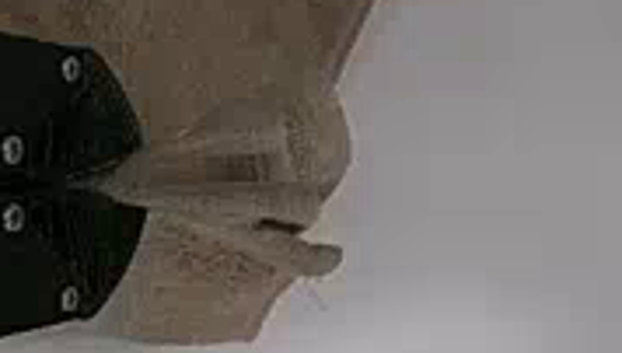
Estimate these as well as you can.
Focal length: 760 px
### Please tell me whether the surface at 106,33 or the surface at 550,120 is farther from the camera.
the surface at 550,120

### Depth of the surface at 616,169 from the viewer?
roughly 459 mm

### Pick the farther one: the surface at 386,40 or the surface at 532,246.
the surface at 532,246

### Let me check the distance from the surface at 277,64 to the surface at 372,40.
roughly 55 mm

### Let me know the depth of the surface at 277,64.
roughly 339 mm

